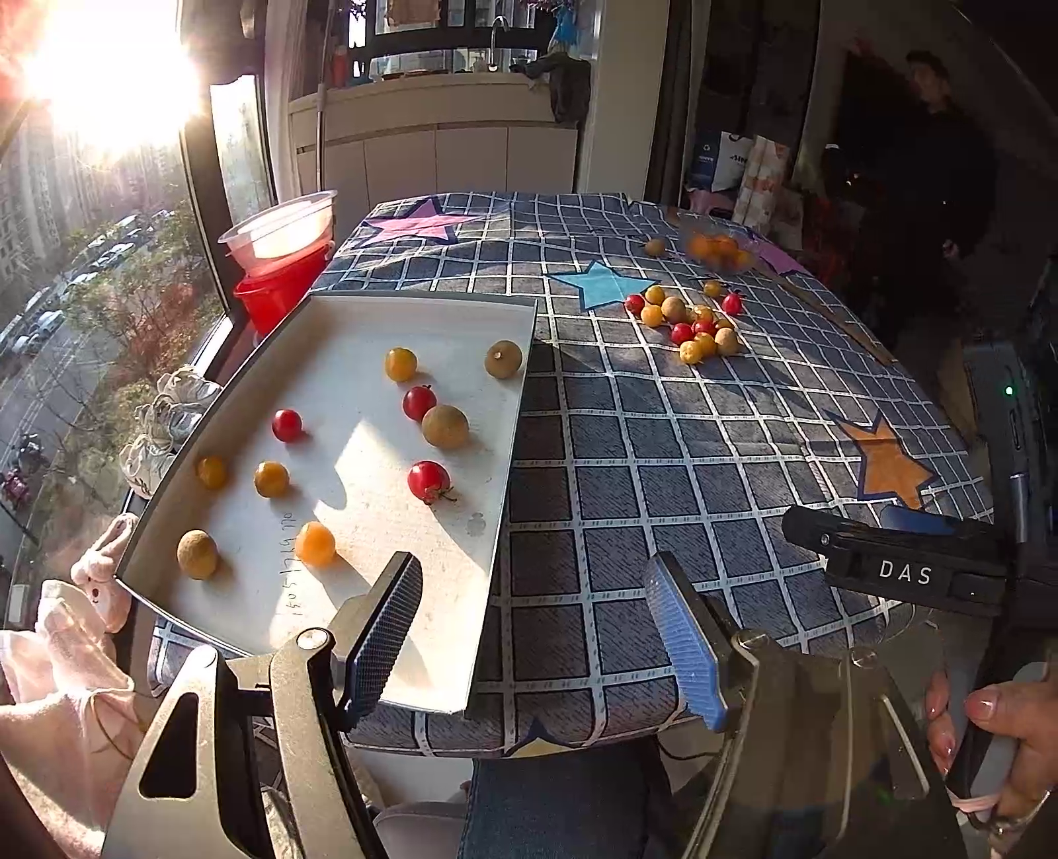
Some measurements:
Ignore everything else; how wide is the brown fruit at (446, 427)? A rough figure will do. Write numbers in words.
three centimetres
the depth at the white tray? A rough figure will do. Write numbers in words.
twenty-nine centimetres
